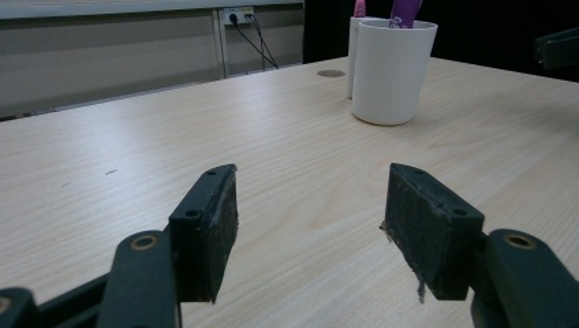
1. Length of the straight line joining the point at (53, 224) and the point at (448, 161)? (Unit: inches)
Around 11.7 in.
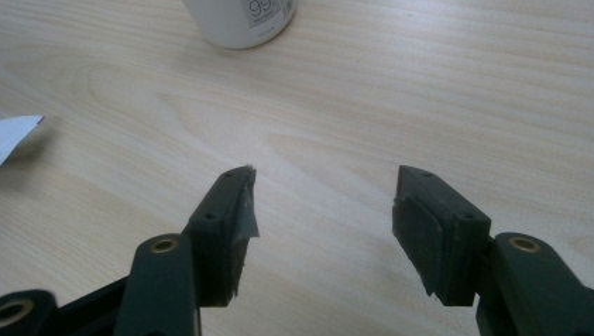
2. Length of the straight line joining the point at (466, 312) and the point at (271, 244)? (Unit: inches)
Around 3.4 in.
